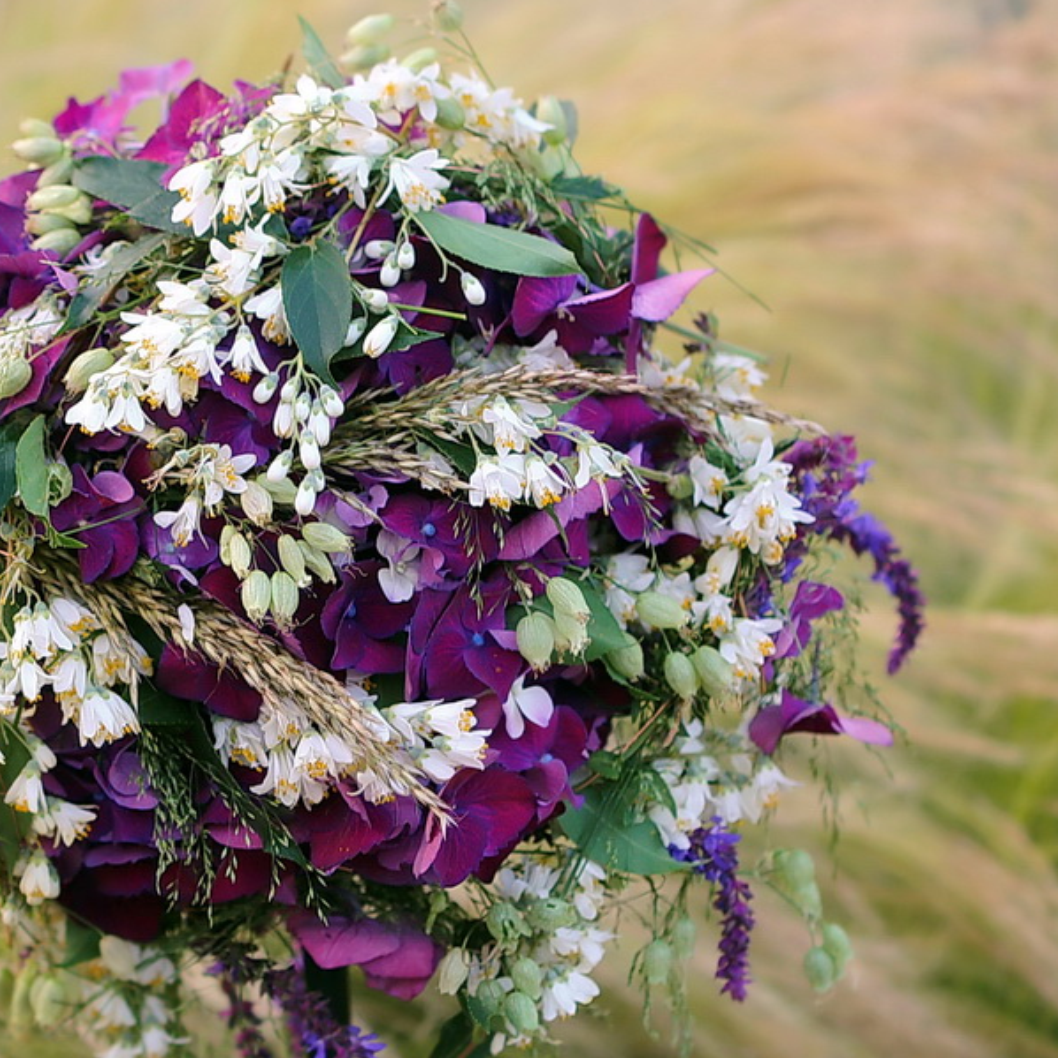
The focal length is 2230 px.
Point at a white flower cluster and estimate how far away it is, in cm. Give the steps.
Position in the image: (354, 144)
Endpoints: (168, 186), (522, 101)
Span in the image = √((522 − 168)² + (186 − 101)²) = 364 px
True span ≈ 9.5 cm
Depth = focal length × true span / span in the image = 2230 × 9.5 / 364 = 58.2 cm
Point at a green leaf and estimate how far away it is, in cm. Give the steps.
Position in the image: (496, 246)
Endpoints: (414, 222), (579, 268)
Span in the image = √((579 − 414)² + (268 − 222)²) = 171 px
True span ≈ 4.4 cm
Depth = focal length × true span / span in the image = 2230 × 4.4 / 171 = 57.4 cm
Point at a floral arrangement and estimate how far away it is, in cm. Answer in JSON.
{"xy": [319, 577], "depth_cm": 57.8}
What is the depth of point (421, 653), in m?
0.579
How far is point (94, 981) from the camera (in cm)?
65.7
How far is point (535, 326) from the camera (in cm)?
60.8
